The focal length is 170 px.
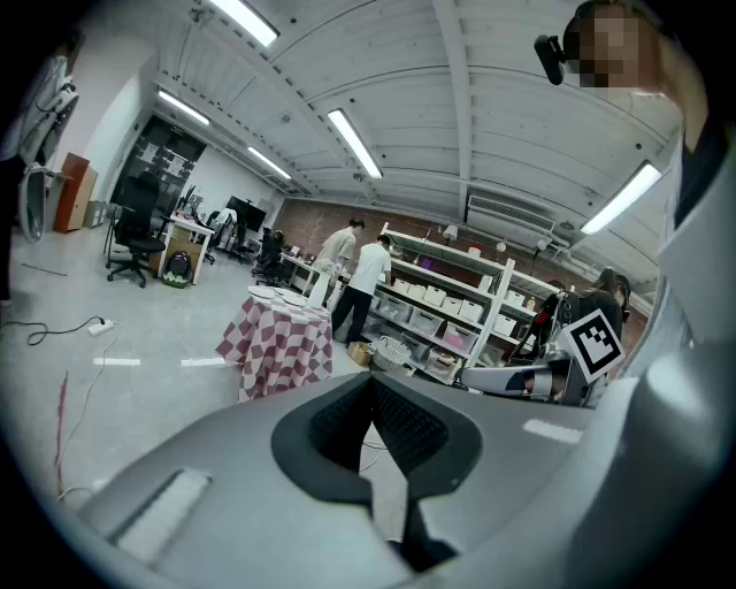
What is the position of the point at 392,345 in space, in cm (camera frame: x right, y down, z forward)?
(28.1, 68.3, 209.9)

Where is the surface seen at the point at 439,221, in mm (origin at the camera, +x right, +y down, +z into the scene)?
(1278, -1281, 2939)

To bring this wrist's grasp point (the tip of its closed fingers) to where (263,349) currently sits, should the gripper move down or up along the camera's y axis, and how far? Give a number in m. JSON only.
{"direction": "down", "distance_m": 0.218}

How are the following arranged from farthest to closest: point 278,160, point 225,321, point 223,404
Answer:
1. point 278,160
2. point 225,321
3. point 223,404

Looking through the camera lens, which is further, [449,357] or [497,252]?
[497,252]

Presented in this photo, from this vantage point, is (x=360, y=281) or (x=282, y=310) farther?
(x=360, y=281)

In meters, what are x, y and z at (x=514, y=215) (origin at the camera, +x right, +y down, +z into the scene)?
(1.972, -1.032, 1.857)

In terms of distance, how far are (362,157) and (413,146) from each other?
2.312 ft

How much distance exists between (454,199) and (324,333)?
3.041 metres

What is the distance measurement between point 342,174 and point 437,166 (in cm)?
211.4

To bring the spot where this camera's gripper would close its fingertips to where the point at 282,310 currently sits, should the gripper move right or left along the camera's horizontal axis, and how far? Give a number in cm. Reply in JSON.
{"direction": "left", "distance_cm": 42.6}

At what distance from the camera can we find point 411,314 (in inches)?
92.59

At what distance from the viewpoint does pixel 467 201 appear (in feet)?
7.815

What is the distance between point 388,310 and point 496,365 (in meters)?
1.604

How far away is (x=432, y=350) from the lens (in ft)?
6.890

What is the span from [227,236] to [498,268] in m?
4.902

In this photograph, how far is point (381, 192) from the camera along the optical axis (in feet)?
11.488

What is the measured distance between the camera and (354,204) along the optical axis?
12.383ft

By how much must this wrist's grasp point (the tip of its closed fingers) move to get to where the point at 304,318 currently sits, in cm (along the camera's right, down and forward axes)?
(-32.8, 7.8, 69.6)

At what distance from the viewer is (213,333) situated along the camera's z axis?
3.865 feet

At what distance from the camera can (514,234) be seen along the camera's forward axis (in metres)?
2.151

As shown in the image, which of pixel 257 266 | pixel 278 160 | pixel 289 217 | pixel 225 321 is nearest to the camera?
pixel 225 321

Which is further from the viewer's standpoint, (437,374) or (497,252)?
(497,252)

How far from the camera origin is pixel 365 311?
228.7 centimetres

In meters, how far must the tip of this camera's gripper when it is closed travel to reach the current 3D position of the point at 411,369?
2.342

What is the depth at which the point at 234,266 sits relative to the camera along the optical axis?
3496 mm

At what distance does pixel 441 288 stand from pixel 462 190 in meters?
1.533
